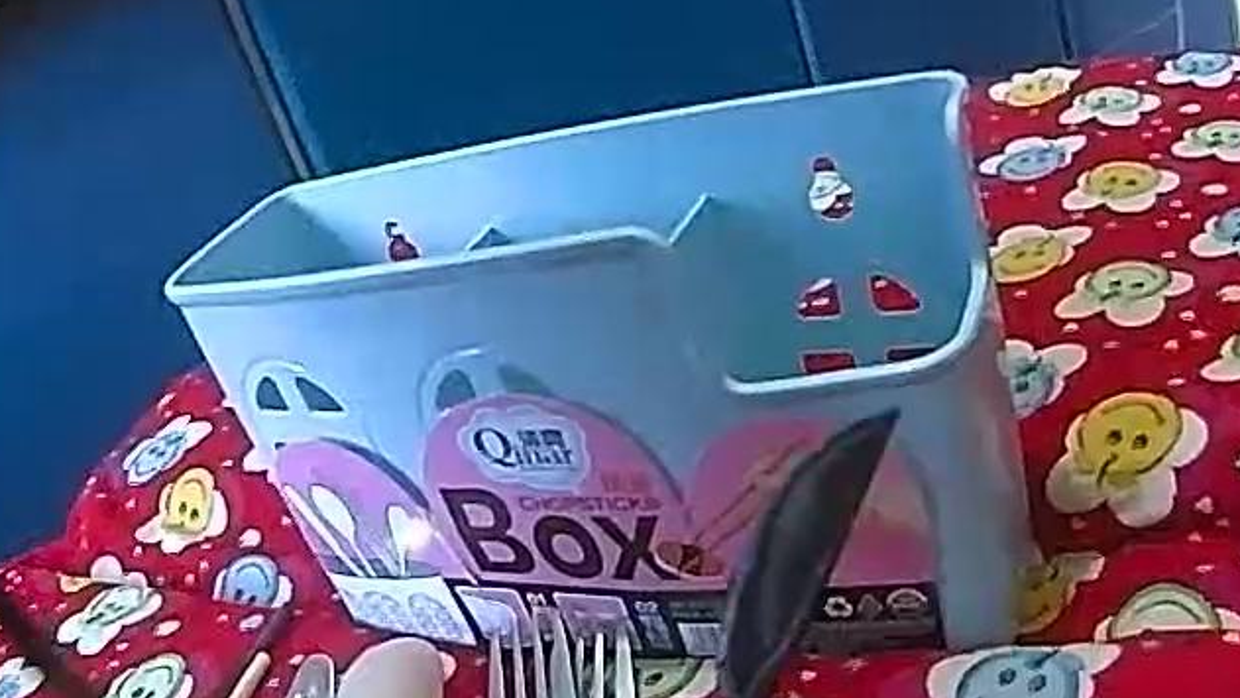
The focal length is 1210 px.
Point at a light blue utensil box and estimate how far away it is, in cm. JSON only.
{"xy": [557, 356], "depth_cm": 24.1}
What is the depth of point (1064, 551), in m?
0.303
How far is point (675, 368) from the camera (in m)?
0.234
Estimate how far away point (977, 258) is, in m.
0.245
